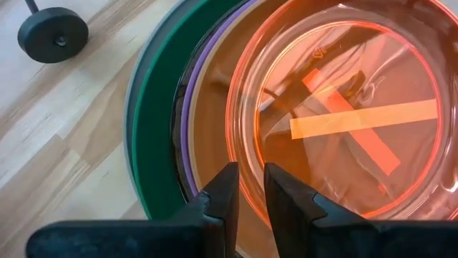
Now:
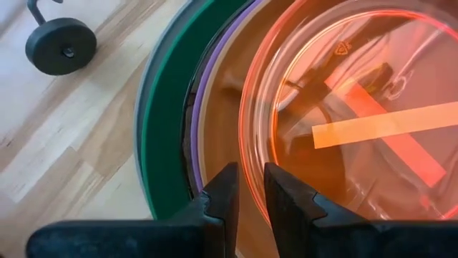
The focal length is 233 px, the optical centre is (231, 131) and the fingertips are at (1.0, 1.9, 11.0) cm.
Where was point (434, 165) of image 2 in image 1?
[391, 156]
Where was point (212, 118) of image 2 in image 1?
[202, 108]
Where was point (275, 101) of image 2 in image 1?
[258, 100]
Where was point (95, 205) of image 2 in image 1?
[81, 193]
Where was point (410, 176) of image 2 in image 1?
[370, 165]
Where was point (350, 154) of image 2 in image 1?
[320, 145]
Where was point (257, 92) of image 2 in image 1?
[243, 87]
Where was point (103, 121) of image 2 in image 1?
[92, 110]
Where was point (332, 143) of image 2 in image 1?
[306, 135]
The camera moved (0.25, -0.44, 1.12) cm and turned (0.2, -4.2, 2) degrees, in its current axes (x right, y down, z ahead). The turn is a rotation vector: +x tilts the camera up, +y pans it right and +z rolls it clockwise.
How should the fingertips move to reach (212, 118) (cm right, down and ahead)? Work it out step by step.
In image 1: (202, 108)
Lens distortion: small
Without the rotation = (202, 108) rotated by (-0.2, 4.2, -2) degrees = (218, 110)
Disparity in y = 110 - 118 = -8 px, too small to triangulate
Depth by eye ≈ 12.0 cm
Right of the camera = (x - centre x) × depth / focal length = (212 - 231) × 12.0 / 233 = -1.0 cm
Down from the camera = (y - centre y) × depth / focal length = (118 - 131) × 12.0 / 233 = -0.7 cm
Offset = (right, down, depth) - fingertips = (-1.0, -0.7, 12.0) - (1.0, 1.9, 11.0) = (-2.0, -2.6, 1.0) cm
Is that point where the fingertips would close? no
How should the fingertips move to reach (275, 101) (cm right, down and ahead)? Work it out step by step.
In image 1: (258, 100)
Lens distortion: small
Without the rotation = (258, 100) rotated by (-0.2, 4.2, -2) degrees = (274, 99)
Disparity in y = 99 - 101 = -2 px, too small to triangulate
Depth by eye ≈ 12.0 cm
Right of the camera = (x - centre x) × depth / focal length = (275 - 231) × 12.0 / 233 = 2.3 cm
Down from the camera = (y - centre y) × depth / focal length = (101 - 131) × 12.0 / 233 = -1.5 cm
Offset = (right, down, depth) - fingertips = (2.3, -1.5, 12.0) - (1.0, 1.9, 11.0) = (1.3, -3.4, 1.0) cm
Is that point where the fingertips would close? no
